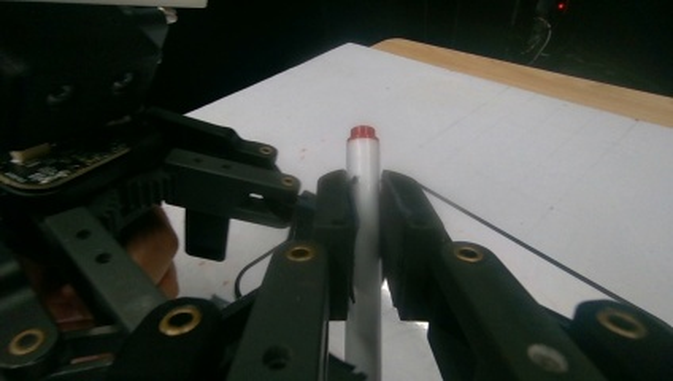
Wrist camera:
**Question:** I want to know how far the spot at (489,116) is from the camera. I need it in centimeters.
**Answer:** about 34.5 centimeters

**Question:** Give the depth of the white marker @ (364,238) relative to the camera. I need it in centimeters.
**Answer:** about 9.5 centimeters

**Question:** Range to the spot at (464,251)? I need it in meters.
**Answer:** about 0.071 meters

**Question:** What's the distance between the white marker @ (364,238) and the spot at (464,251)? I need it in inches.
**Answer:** about 1.2 inches

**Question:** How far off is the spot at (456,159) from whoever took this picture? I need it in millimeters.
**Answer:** about 301 millimeters

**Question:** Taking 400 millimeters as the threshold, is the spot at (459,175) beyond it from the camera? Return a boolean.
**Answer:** false

